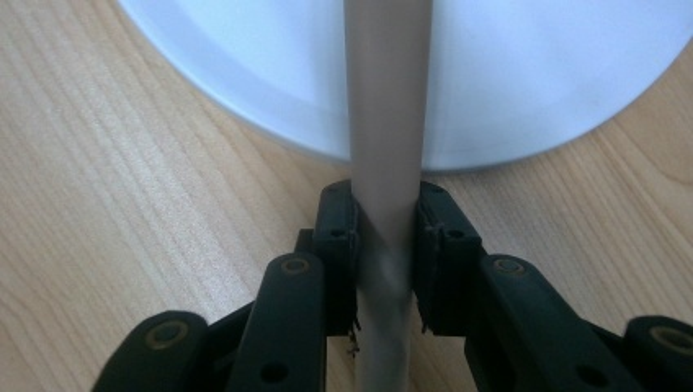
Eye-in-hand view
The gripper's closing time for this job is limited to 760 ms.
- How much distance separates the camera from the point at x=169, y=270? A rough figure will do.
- About 4 inches
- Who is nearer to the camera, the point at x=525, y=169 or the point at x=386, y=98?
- The point at x=386, y=98
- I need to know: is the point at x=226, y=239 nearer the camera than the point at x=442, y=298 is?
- No
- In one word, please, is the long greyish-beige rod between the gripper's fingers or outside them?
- Between
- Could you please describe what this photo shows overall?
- A black two-fingered gripper is holding a long, smooth, greyish-beige rod or tube upright in the picture. Behind it, a round white object that looks like a plate is partly in view at the top. Everything is seen against a light wood-grain surface.
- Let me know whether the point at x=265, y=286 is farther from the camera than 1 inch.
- Yes
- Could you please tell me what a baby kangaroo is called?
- A joey
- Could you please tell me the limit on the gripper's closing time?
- The gripper's closing time is limited to 760 ms.
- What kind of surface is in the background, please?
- Light wood-grain surface
